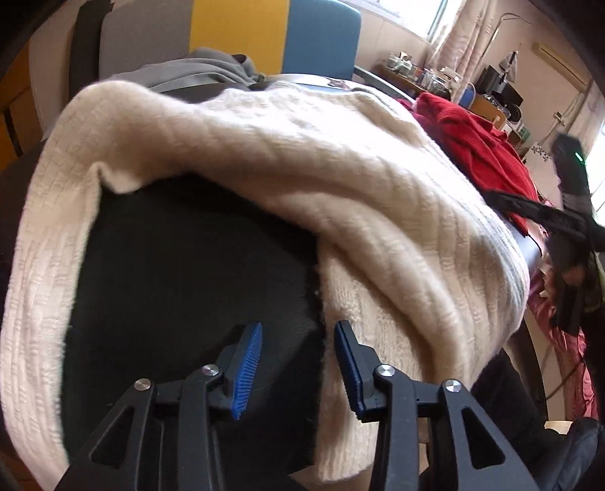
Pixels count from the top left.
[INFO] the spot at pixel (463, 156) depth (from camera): 33.9 cm.
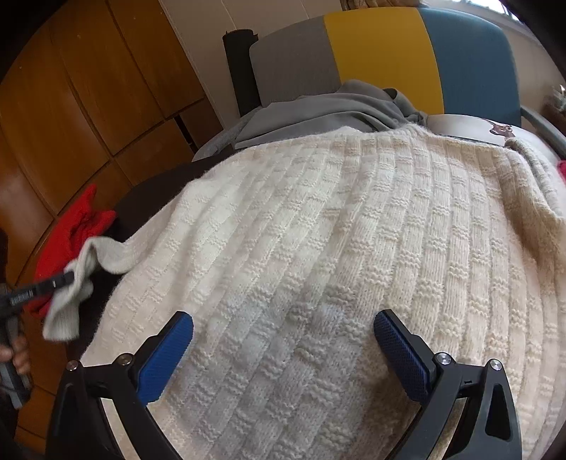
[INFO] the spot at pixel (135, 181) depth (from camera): 81.7 cm.
